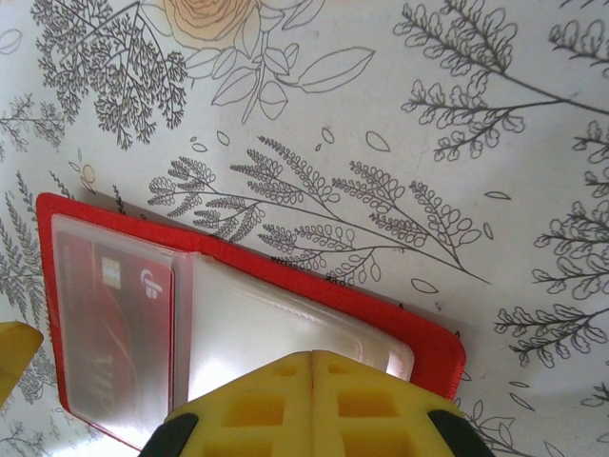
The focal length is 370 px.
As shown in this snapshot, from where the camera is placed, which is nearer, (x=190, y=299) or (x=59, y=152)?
(x=190, y=299)

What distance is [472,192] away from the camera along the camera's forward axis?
0.081m

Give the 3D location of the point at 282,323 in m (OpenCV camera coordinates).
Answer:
(-0.007, 0.027, 0.105)

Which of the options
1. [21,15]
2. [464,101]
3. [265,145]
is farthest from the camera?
[21,15]

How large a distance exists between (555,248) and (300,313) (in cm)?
6.2

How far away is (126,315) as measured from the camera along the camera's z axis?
0.448 ft

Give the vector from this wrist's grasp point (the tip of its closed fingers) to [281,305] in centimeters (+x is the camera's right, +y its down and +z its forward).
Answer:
(-0.8, -1.4, 1.1)

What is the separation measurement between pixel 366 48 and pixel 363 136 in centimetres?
2.0

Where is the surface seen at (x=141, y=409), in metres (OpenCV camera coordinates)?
(-0.066, 0.073, 0.147)

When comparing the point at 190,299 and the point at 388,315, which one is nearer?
the point at 388,315

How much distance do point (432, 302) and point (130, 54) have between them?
121 mm

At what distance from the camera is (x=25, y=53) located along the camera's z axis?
5.94 inches

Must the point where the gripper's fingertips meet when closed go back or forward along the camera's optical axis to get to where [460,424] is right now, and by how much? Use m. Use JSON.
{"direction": "back", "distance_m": 0.034}

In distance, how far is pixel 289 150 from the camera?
0.101 meters

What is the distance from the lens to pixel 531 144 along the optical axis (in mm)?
74

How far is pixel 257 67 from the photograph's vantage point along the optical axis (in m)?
0.101

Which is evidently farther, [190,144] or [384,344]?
[190,144]

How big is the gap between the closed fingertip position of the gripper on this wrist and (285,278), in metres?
0.026

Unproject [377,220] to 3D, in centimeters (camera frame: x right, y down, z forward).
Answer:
(1.8, -0.2, 9.4)

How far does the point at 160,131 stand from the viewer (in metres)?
0.123

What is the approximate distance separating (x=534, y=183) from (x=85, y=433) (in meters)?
0.242

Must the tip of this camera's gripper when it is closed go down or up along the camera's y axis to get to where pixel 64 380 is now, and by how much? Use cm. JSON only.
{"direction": "down", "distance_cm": 3.4}

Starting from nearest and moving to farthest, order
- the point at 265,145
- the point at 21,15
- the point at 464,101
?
the point at 464,101 < the point at 265,145 < the point at 21,15

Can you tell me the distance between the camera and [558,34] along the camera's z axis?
69 mm

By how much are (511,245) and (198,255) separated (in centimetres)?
8.9

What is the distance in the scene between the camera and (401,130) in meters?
0.086
